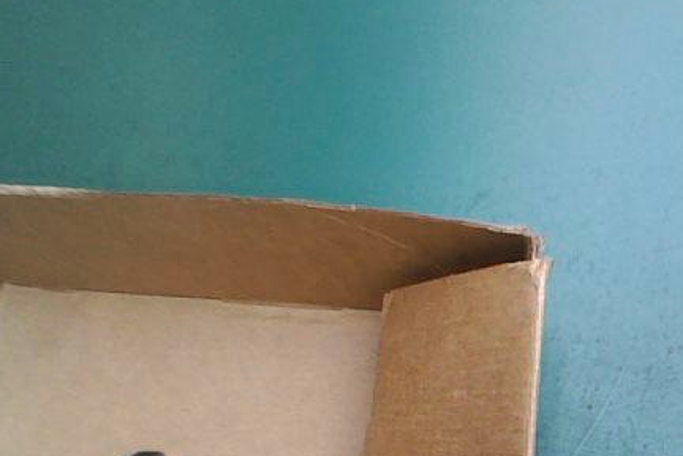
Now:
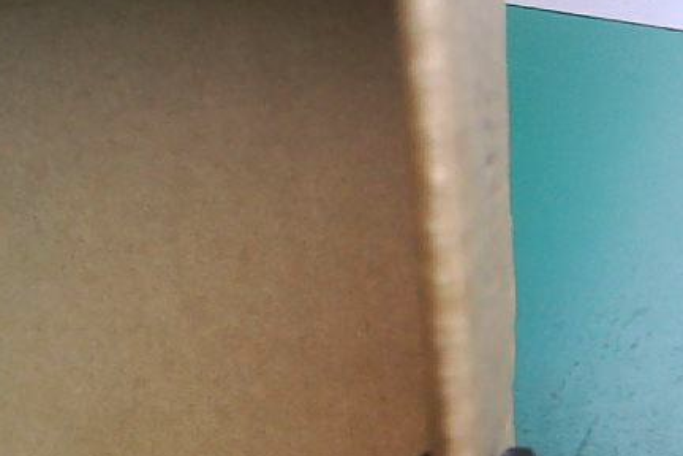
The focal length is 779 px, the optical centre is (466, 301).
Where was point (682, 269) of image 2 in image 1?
[519, 143]
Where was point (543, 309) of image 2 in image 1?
[377, 207]
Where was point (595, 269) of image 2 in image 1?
[428, 154]
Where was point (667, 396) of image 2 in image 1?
hidden
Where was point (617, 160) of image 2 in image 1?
[436, 24]
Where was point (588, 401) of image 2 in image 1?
hidden
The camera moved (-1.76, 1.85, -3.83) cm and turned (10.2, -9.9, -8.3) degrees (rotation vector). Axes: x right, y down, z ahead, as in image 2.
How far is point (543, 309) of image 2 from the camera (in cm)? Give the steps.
In image 1: (377, 207)
Lens distortion: small
With the camera's turn undone = (377, 207) rotated by (-10.2, 9.9, 8.3) degrees = (516, 344)
Parallax in y = 344 - 309 = 35 px
Pixels from centre = 344 - 301 = 43 px
Depth = (focal length * move down - pixels from centre * move ahead) / parallax = (779 * 1.85 - 43 * (-3.83)) / 35 = (1441.15 - (-164.69)) / 35 = 1605.84 / 35 = 45.9 cm
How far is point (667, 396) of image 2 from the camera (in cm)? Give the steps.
In image 1: hidden, so can't triangulate
Estimated depth: about 41.9 cm
